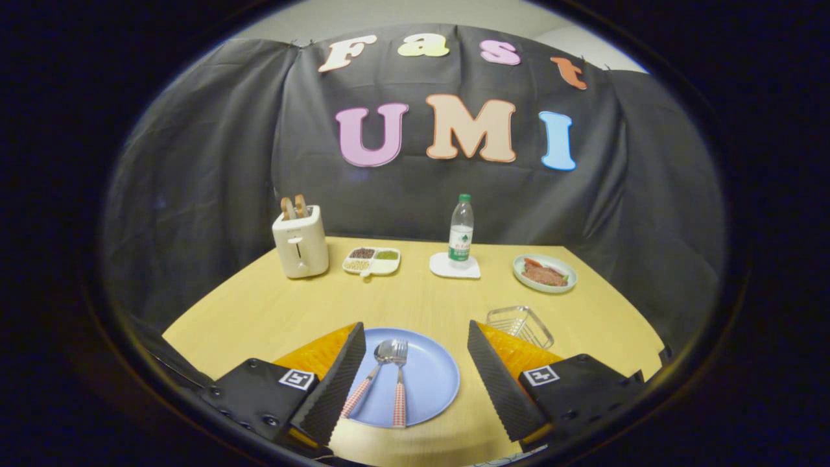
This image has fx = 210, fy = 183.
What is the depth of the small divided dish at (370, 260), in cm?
60.0
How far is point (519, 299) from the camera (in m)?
0.445
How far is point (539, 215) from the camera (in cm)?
78.7
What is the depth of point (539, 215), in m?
0.789
